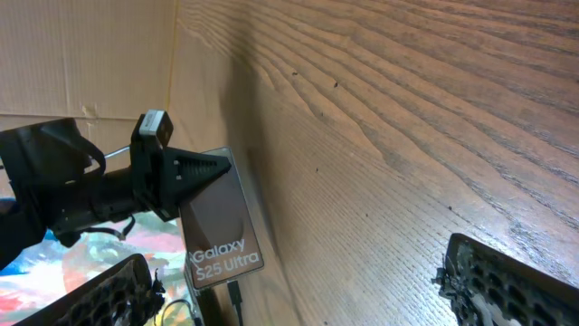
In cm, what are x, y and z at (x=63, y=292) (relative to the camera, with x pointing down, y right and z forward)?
(41.2, -70.0, 91.3)

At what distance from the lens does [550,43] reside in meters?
0.124

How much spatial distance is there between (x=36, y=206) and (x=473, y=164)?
389 millimetres

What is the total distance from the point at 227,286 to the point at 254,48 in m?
0.333

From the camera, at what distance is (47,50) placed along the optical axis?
0.613 m

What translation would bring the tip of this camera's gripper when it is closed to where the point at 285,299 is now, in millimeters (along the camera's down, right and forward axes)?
(110, -1, 214)

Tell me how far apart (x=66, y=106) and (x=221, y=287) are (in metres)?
0.565

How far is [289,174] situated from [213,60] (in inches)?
11.01

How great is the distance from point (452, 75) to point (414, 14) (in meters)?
0.048

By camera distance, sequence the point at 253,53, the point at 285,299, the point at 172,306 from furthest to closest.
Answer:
the point at 172,306, the point at 253,53, the point at 285,299

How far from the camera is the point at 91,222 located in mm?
319

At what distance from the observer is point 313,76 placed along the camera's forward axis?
25.9 cm

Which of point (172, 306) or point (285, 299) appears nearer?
point (285, 299)

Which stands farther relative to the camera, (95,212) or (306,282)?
(95,212)

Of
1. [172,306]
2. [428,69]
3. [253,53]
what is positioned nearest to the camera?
[428,69]

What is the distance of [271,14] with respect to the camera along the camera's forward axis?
316 millimetres

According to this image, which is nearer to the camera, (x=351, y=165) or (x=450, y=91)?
(x=450, y=91)

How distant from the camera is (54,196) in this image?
1.014 ft

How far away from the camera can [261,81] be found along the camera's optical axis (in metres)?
0.338

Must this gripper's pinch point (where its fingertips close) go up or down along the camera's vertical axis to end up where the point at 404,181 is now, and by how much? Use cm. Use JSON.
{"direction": "up", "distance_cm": 2.2}

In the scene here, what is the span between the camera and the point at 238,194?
352mm

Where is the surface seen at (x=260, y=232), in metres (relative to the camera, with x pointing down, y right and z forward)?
(0.085, -0.032, 0.352)

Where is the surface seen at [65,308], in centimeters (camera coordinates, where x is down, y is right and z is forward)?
(3.1, -4.7, 6.2)

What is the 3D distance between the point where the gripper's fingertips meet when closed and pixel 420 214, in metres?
0.115

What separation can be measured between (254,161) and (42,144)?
0.714 ft

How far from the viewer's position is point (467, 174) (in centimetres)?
15.3

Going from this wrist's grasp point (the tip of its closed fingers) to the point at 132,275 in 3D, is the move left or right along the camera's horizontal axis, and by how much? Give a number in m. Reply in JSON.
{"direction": "left", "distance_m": 0.044}
